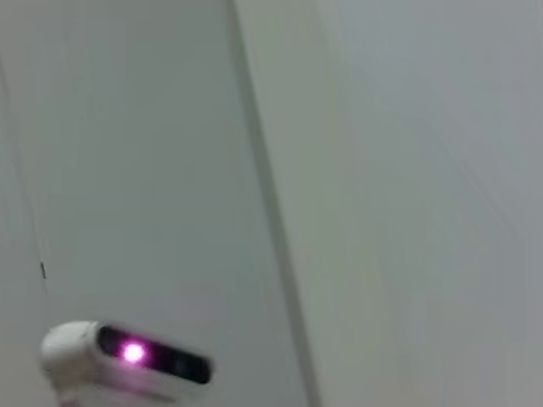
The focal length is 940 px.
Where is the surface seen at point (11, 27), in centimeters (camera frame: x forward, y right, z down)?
(153.3, -42.2, -28.6)

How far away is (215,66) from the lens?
1.575 meters

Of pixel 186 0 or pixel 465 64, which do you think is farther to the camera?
pixel 186 0

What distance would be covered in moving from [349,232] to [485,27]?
19.93 inches

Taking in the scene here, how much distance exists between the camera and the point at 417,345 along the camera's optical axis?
3.442 ft

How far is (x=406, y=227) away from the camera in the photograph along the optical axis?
3.319 ft

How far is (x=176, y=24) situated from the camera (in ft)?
5.161

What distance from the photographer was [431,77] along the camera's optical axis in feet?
2.954

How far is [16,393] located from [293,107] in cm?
62.3

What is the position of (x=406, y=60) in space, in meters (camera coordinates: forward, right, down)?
(0.937, 0.131, -0.140)

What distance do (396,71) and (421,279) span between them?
0.721 ft

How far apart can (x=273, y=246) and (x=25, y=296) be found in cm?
40.6

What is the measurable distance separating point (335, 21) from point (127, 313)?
66.4cm

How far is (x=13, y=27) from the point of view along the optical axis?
5.032 ft

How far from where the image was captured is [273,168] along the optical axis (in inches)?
60.73

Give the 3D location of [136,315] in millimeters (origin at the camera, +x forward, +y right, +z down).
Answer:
(1515, -217, 181)

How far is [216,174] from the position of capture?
1.556 m

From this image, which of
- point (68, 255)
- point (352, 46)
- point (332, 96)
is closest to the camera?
point (352, 46)

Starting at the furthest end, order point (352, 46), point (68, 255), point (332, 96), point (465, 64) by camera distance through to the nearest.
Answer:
point (68, 255)
point (332, 96)
point (352, 46)
point (465, 64)

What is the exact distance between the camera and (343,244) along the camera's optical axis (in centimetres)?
130.5

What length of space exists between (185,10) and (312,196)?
418mm

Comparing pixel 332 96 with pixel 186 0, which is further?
pixel 186 0

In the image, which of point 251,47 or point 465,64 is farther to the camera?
point 251,47
